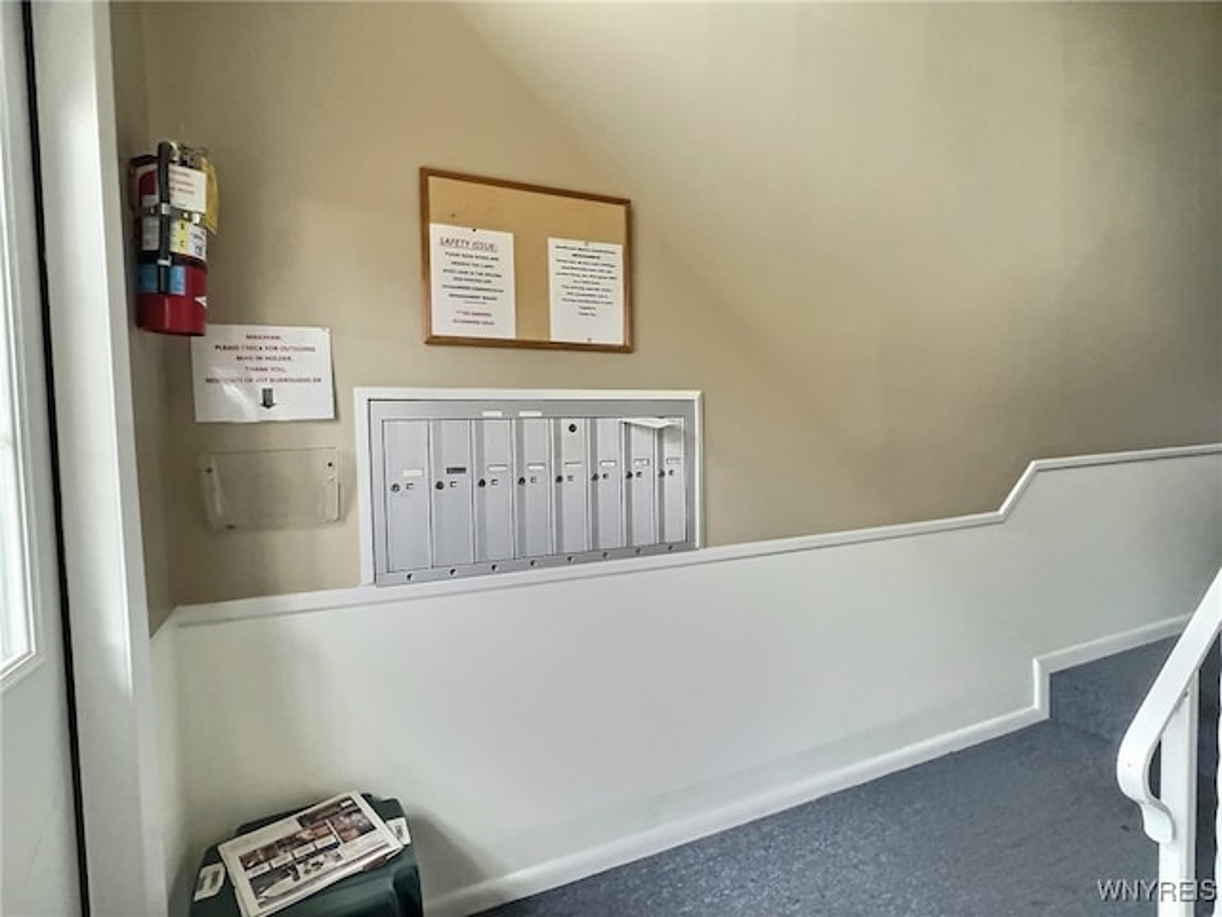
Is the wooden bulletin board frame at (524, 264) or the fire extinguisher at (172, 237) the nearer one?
the fire extinguisher
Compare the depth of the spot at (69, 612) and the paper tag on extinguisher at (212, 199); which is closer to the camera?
the spot at (69, 612)
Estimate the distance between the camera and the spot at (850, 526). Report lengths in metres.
2.60 m
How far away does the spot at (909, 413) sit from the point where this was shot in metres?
2.70 m
